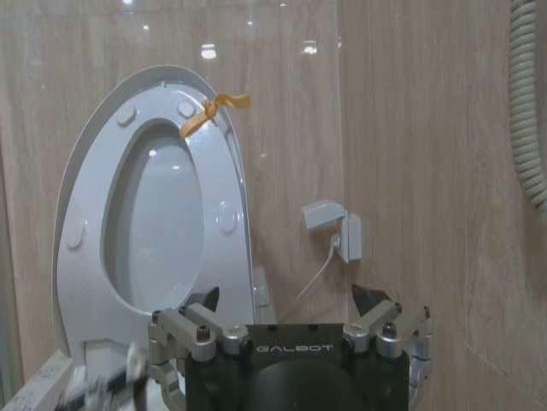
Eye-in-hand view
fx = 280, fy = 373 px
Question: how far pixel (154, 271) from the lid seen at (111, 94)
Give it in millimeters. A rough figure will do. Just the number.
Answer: 310

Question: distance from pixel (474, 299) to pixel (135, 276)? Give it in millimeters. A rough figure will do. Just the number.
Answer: 588

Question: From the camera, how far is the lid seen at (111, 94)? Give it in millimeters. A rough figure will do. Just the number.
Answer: 605

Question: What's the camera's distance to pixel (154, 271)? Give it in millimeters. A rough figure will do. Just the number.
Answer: 574

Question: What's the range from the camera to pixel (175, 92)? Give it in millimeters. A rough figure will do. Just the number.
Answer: 601

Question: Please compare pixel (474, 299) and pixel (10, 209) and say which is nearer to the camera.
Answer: pixel (474, 299)

